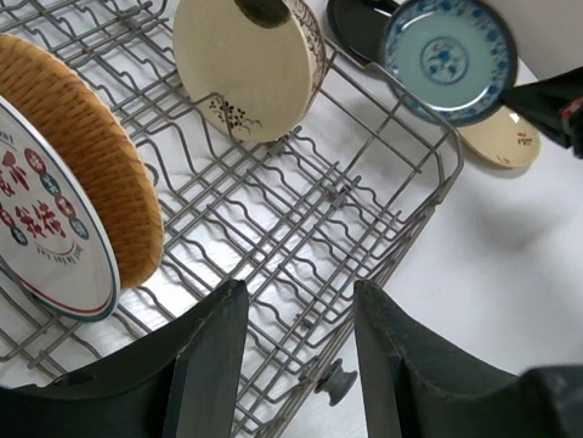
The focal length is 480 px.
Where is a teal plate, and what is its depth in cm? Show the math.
Location: (450, 46)
Opposite edges: (400, 6), (501, 92)
Apparent size = sqrt((501 - 400)^2 + (92 - 6)^2) = 133 px
True size: about 13.7 cm
Depth = focal length * true size / apparent size = 480 * 13.7 / 133 = 49.4 cm
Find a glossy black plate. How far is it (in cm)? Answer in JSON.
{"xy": [357, 10], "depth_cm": 63.4}
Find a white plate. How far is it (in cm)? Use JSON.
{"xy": [238, 39], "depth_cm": 41.9}
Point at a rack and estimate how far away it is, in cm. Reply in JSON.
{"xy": [298, 215], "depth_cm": 46.5}
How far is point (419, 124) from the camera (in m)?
0.586
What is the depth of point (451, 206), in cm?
54.5
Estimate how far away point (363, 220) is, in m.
0.484
